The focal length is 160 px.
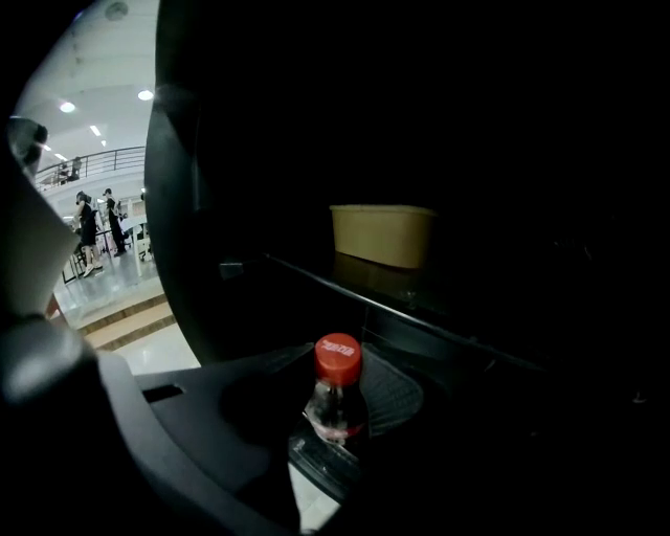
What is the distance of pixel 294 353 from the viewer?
0.276 feet

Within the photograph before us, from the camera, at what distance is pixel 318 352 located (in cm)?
9.3

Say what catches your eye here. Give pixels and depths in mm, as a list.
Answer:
- tan tub (383, 233): 118 mm

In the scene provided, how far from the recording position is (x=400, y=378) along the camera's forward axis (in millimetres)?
61

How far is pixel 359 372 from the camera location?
9.1 centimetres

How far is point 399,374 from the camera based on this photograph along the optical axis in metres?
0.06

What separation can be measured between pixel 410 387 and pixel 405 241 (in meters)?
0.10

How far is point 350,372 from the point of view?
8.7 cm

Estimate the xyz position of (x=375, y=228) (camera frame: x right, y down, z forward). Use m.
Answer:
(0.030, -0.031, 0.121)

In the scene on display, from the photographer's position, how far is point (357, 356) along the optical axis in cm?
9.3

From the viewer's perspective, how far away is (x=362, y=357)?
0.09 metres

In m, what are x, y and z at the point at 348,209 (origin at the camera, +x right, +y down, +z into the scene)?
(0.009, -0.050, 0.132)
